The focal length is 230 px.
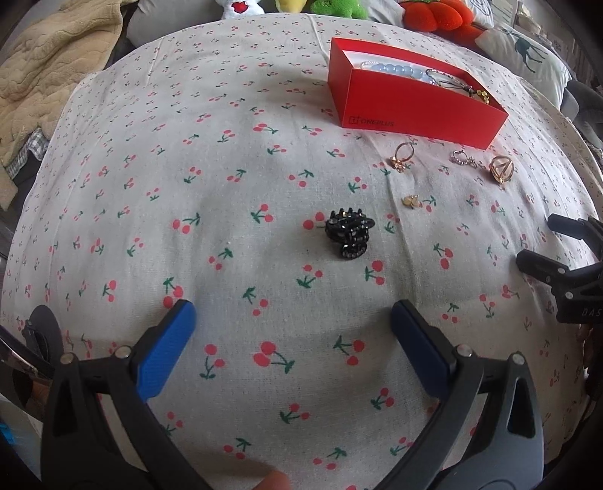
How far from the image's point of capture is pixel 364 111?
16.1 centimetres

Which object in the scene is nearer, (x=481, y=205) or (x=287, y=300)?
(x=287, y=300)

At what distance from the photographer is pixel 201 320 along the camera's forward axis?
0.329 feet

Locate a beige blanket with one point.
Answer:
(57, 49)

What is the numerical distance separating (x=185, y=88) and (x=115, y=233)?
205 millimetres

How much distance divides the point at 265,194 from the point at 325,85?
166 millimetres

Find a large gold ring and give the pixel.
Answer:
(500,168)

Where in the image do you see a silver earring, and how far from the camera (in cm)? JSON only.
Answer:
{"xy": [462, 157], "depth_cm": 16.4}

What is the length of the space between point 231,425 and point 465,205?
0.20 metres

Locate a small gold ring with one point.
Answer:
[403,155]

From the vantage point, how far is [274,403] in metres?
0.08

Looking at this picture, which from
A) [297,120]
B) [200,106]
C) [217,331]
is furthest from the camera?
[200,106]

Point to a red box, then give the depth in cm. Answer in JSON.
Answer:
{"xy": [410, 109], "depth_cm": 15.4}

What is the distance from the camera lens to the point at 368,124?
0.569 ft

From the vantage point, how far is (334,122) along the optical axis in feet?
0.58

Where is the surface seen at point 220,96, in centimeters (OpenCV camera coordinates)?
(-7.3, -14.5, 19.9)

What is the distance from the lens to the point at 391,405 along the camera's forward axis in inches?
3.00

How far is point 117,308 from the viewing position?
10.2 cm

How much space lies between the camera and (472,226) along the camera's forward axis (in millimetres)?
128

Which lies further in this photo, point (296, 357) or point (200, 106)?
point (200, 106)

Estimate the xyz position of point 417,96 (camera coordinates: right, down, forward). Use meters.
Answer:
(0.101, -0.113, 0.140)

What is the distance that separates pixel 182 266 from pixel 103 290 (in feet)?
0.20

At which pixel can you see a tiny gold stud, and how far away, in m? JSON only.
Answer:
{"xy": [411, 201], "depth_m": 0.137}
